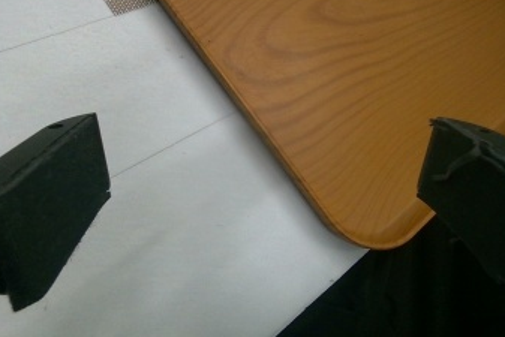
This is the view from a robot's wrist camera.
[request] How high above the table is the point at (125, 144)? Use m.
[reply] 0.00
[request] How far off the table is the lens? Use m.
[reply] 0.16
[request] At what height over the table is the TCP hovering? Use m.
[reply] 0.07
